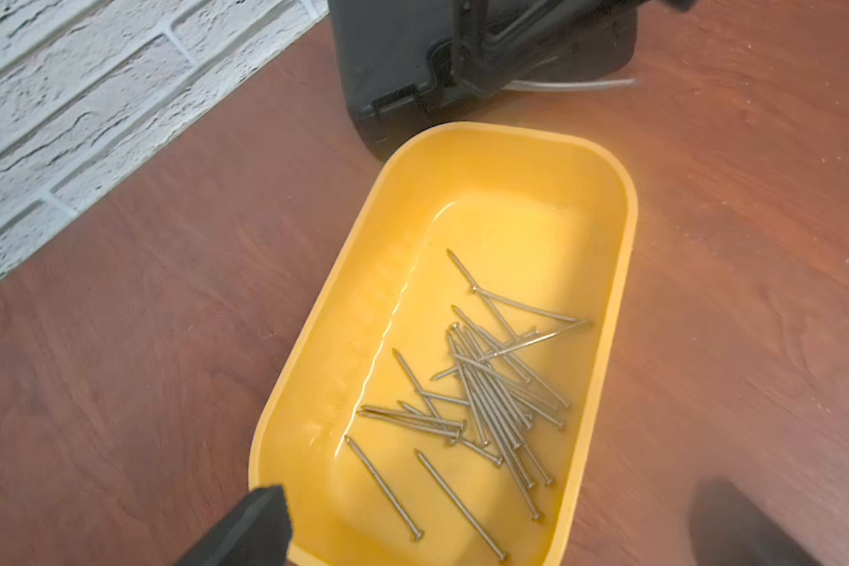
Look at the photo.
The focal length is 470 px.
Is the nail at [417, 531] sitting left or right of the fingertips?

Left.

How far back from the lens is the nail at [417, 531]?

About 26.5 cm.

